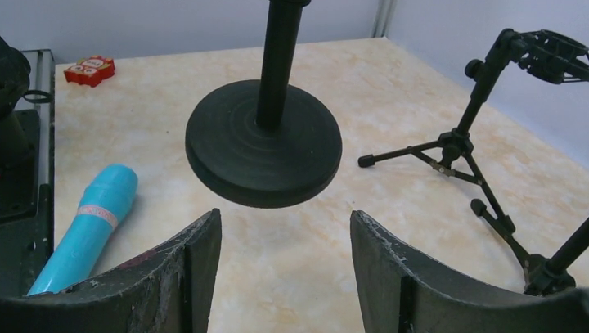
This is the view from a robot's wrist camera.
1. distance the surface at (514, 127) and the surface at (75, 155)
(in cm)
67.8
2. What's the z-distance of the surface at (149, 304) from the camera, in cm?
7.3
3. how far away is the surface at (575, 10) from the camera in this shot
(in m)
0.542
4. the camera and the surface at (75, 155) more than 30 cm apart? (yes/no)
Yes
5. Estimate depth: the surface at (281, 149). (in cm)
22.8
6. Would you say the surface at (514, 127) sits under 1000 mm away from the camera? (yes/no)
Yes
